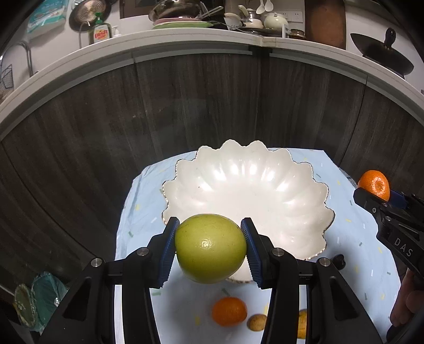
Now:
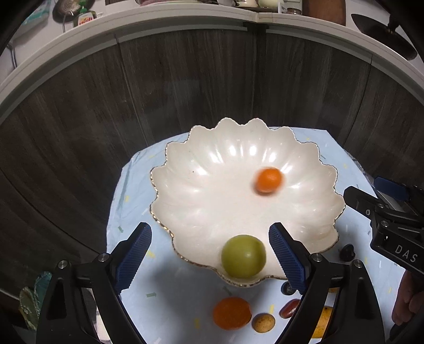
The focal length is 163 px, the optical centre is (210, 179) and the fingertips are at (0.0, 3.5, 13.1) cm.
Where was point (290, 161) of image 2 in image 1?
[286, 179]
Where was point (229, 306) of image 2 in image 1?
[225, 304]
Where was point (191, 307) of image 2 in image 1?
[193, 306]
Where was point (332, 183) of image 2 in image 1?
[323, 199]
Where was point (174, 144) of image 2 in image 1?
[183, 162]
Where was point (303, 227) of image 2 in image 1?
[293, 238]
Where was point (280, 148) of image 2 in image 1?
[277, 167]
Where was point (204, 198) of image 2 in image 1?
[208, 210]
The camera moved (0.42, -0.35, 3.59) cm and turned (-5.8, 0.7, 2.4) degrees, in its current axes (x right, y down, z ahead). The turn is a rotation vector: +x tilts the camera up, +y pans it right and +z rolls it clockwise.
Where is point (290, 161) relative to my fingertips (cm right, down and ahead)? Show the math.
Match in image 1: (286, 179)
Lens distortion: small
With the camera's turn undone = (286, 179) rotated by (5.8, -0.7, -2.4) degrees = (284, 159)
Parallax in x = 284 - 290 = -6 px, too small to triangulate
Depth by eye ~ 28.0 cm
Right of the camera ~ 15.1 cm
Down from the camera ~ -3.6 cm
From the fingertips = (right, down, depth) - fingertips = (15.1, -3.6, 28.0) - (0.0, 3.5, 13.1) = (15.1, -7.1, 14.9) cm
Would the fingertips close on that exact spot? no
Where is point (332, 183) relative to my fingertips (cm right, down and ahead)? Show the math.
Match in image 1: (323, 199)
Lens distortion: too large to triangulate
Depth by eye ~ 20.2 cm
Right of the camera ~ 19.1 cm
Down from the camera ~ 0.5 cm
From the fingertips = (right, down, depth) - fingertips = (19.1, 0.5, 20.2) - (0.0, 3.5, 13.1) = (19.1, -3.0, 7.1) cm
Would the fingertips close on that exact spot? no
